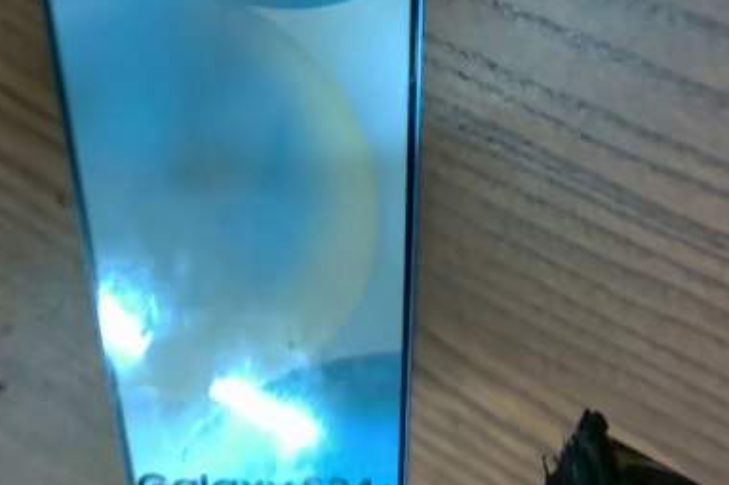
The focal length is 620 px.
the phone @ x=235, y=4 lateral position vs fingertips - 0.8cm to the left.
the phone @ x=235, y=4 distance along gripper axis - 5.8cm.
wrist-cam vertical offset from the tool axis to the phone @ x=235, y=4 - 6.1cm up.
